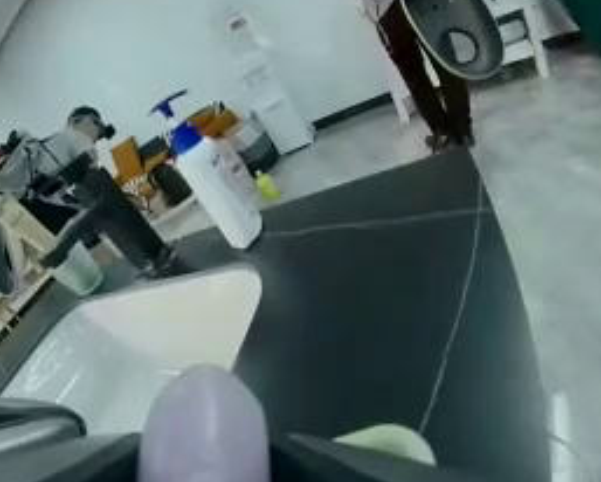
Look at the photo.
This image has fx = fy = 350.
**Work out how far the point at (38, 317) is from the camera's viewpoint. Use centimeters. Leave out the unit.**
54.2

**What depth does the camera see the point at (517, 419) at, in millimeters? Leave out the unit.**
137

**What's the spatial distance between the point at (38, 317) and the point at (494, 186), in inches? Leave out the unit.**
62.5

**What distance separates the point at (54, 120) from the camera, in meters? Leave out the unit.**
3.244

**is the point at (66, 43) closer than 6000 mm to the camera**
yes

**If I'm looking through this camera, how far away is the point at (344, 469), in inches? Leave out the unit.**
2.7

